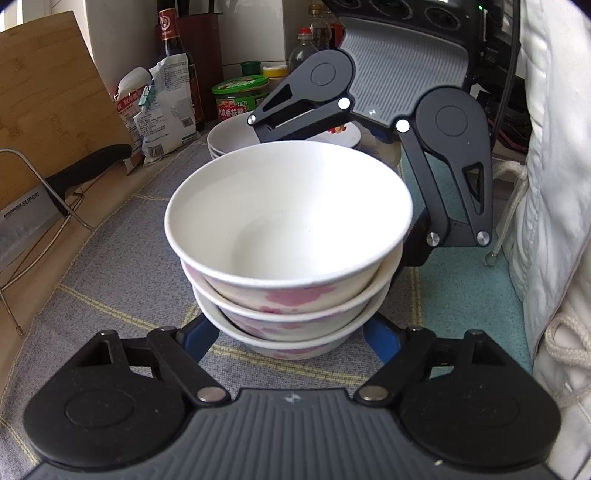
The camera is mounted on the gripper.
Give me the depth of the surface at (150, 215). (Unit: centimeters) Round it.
approx. 27 cm
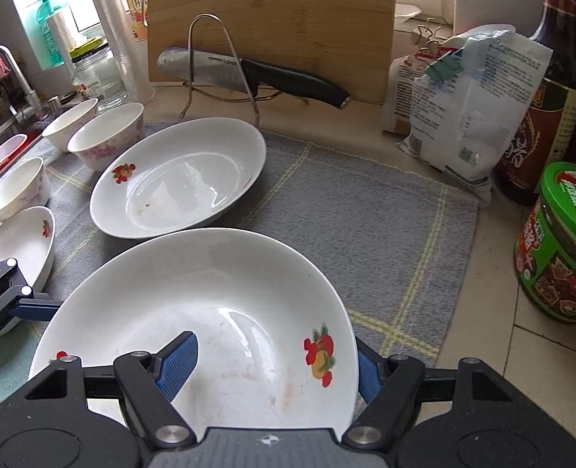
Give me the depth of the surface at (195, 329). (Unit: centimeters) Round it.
approx. 16 cm
